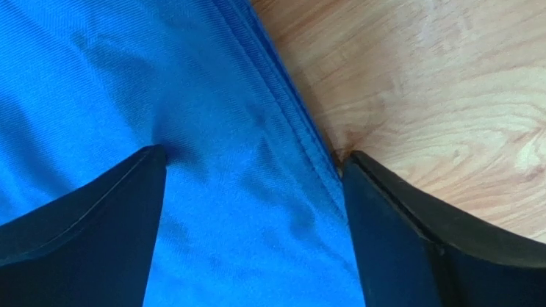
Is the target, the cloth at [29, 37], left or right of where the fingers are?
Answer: With respect to the fingers, the cloth at [29, 37] is located on the left.
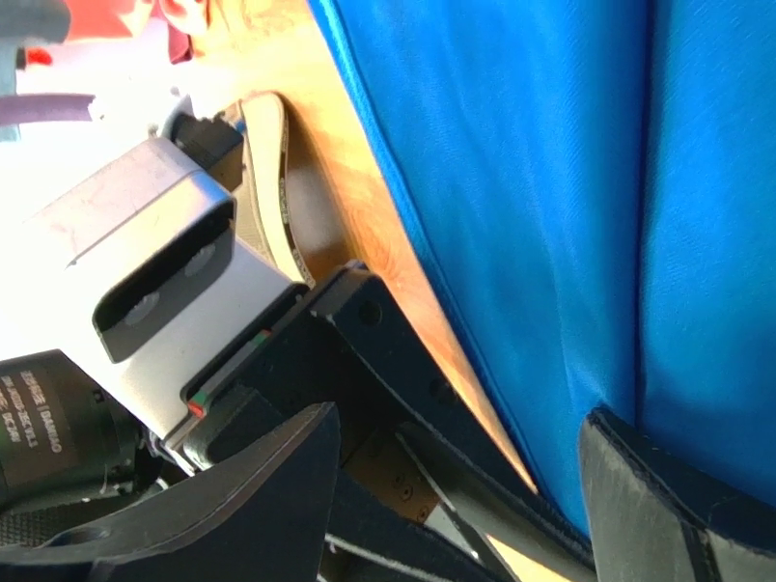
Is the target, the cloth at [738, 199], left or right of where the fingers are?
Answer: With respect to the fingers, the cloth at [738, 199] is located on the right.
